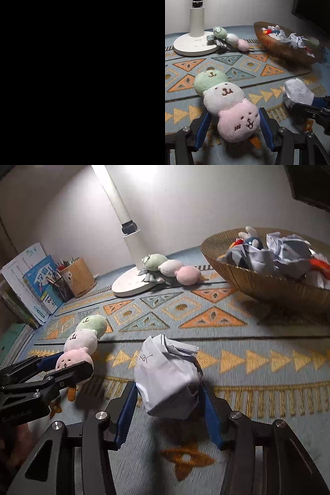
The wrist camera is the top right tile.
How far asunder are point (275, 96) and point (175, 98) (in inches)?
7.46

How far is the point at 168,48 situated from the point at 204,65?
0.522 ft

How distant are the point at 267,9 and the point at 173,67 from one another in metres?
0.442

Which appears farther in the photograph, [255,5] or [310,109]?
[255,5]

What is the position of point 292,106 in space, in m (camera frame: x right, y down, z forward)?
(0.074, 0.039, 0.150)

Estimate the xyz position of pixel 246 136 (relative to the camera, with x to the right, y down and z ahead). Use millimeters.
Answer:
(0, 56, 94)

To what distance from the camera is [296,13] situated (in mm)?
322

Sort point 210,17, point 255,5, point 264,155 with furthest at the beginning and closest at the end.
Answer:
point 255,5 > point 210,17 > point 264,155

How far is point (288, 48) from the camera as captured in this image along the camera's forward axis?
0.732 feet

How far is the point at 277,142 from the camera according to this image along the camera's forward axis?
0.066 metres

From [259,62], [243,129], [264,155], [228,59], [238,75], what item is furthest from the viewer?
[259,62]

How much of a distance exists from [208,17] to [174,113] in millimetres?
347

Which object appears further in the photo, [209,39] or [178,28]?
[178,28]

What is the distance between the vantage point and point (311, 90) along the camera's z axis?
24.8 centimetres

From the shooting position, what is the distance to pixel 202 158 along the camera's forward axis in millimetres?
94

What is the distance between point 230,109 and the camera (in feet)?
0.321

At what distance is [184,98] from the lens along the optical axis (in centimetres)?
14.7

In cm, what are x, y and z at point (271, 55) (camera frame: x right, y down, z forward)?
(8.0, -8.8, 32.0)

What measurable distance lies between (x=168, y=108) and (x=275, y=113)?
18.3 centimetres

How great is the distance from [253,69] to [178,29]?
0.320 meters

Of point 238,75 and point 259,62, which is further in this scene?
point 259,62

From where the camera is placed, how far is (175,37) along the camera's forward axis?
28.0 cm

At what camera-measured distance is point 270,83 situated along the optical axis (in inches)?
8.72
